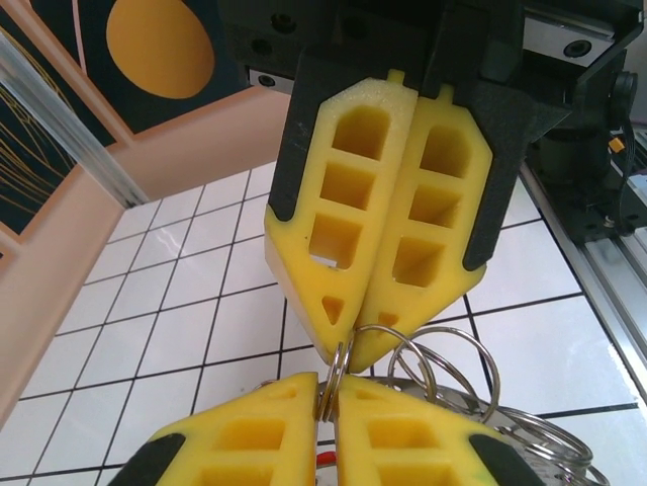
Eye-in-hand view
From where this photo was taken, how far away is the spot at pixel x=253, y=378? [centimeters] 42.4 cm.
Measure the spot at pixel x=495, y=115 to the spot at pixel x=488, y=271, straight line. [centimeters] 34.8 cm.
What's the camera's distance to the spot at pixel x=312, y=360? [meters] 0.411 m.
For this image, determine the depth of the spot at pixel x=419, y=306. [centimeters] 8.9 cm.
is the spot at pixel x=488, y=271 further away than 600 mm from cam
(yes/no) No.
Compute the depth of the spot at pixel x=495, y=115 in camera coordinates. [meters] 0.086 m.
